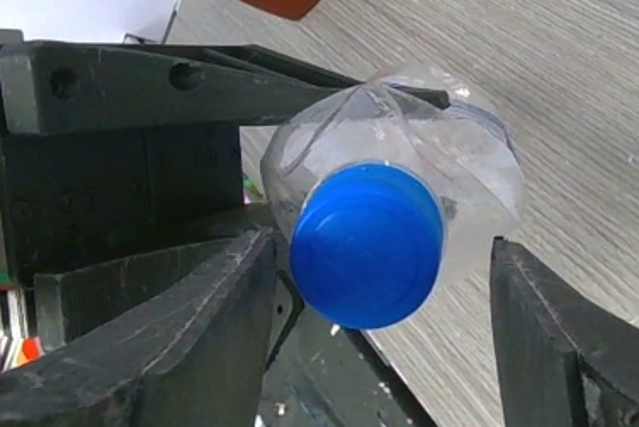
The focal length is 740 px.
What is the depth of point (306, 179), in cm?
18.0
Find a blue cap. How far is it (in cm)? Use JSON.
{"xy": [366, 242], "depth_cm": 14.2}
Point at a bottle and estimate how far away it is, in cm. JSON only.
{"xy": [391, 174], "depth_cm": 15.1}
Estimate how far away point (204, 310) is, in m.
0.100
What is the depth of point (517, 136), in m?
0.371
